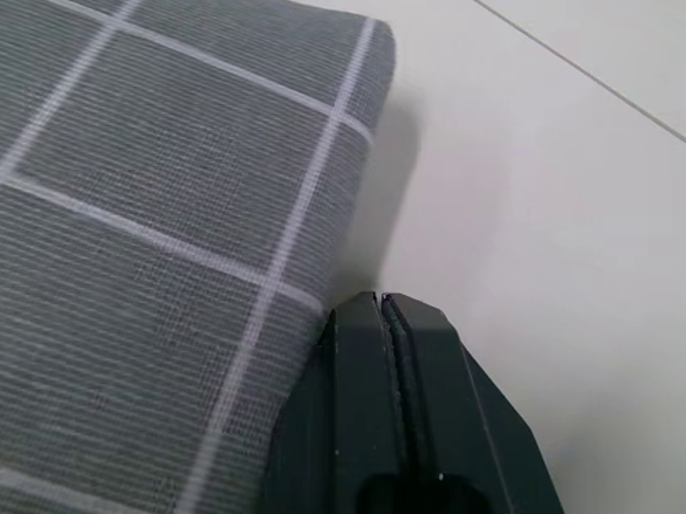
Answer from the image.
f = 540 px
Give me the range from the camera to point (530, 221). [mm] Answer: Point (530, 221) sits about 127 mm away.
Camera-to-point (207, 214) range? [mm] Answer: Looks like 81 mm.
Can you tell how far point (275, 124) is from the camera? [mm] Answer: Its depth is about 92 mm.
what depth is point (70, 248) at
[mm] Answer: Estimated at 73 mm.
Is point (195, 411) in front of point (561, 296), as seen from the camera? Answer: yes
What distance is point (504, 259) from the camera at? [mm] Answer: I'd estimate 119 mm.
